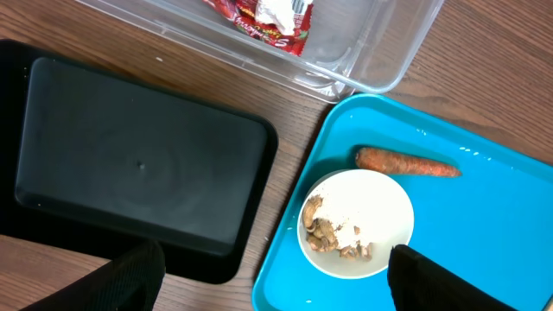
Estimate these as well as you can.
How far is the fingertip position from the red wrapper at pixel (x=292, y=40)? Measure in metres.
approx 0.214 metres
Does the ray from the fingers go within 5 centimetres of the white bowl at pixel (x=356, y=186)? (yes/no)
No
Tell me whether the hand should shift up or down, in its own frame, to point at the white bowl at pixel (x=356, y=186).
In the gripper frame, the vertical direction toward the white bowl at pixel (x=356, y=186) is down.
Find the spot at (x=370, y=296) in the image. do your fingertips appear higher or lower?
In the image, the fingertips appear higher than the spot at (x=370, y=296).
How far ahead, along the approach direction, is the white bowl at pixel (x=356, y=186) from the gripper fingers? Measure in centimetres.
About 18.7 centimetres along the axis.
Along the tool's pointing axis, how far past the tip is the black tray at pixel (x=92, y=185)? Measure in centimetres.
19.3 centimetres in the pointing direction.
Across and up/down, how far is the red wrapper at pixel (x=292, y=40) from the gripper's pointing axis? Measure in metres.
Move 0.014 metres to the right and 0.055 metres up.
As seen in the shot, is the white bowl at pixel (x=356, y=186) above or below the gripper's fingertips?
In the shot, the white bowl at pixel (x=356, y=186) is above the gripper's fingertips.
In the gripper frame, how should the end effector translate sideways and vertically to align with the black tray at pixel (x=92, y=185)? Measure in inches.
The alignment correction needed for the black tray at pixel (x=92, y=185) in gripper coordinates is 8.1 inches to the left and 3.7 inches down.
